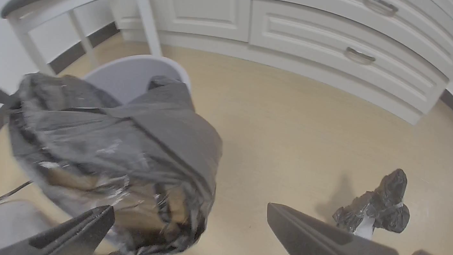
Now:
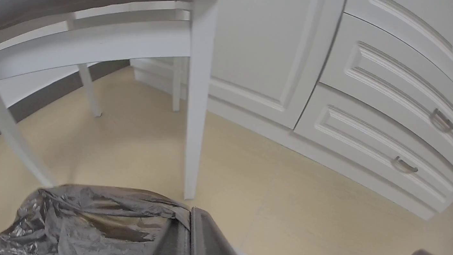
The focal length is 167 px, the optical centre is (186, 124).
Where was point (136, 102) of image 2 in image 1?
[127, 53]
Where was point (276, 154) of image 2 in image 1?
[240, 65]
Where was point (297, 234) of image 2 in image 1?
[255, 113]
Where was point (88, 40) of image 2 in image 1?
out of view
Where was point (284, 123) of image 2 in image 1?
[240, 38]
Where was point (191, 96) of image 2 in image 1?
[140, 9]
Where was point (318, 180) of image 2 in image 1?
[278, 79]
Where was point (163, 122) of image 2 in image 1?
hidden
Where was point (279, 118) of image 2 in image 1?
[235, 35]
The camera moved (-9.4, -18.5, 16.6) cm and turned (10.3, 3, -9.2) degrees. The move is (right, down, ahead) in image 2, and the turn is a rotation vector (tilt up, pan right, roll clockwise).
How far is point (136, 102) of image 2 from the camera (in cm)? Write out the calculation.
In image 1: (127, 53)
Lens distortion: too large to triangulate
Depth ≈ 72.3 cm
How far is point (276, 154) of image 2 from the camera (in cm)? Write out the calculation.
In image 1: (240, 65)
Lens distortion: too large to triangulate
Depth ≈ 51.6 cm
